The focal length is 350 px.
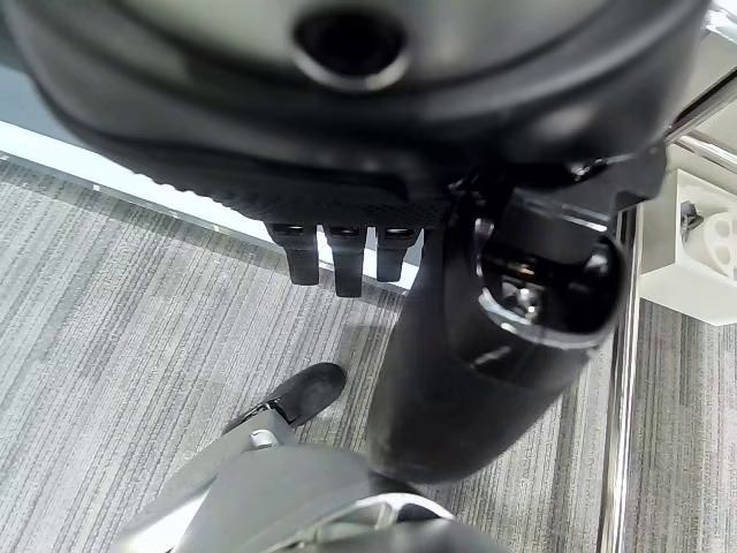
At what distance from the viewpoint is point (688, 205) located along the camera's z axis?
602 mm

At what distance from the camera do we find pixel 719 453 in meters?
0.638

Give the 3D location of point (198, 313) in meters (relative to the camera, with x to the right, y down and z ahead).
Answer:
(-0.282, 0.036, 0.533)

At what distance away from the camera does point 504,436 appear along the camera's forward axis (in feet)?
0.231

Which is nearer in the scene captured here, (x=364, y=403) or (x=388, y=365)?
(x=388, y=365)

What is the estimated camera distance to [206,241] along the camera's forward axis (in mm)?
559

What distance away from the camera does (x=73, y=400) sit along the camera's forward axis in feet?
1.563

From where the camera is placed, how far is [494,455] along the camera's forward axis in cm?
7.7

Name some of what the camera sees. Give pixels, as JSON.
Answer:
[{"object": "grey floor", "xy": [139, 312]}]

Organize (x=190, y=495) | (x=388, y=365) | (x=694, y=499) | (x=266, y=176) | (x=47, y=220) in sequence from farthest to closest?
1. (x=694, y=499)
2. (x=47, y=220)
3. (x=190, y=495)
4. (x=388, y=365)
5. (x=266, y=176)

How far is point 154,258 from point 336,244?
1.741 ft

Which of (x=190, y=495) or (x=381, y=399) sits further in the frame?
(x=190, y=495)

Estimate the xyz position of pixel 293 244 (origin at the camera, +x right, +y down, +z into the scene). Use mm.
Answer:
(-33, -16, 126)

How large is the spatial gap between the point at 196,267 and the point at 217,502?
47.7 centimetres

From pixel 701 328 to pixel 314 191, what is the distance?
913mm

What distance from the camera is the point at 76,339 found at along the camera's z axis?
49.3cm

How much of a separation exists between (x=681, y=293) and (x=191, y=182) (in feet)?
2.712

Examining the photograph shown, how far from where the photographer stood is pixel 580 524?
0.570m
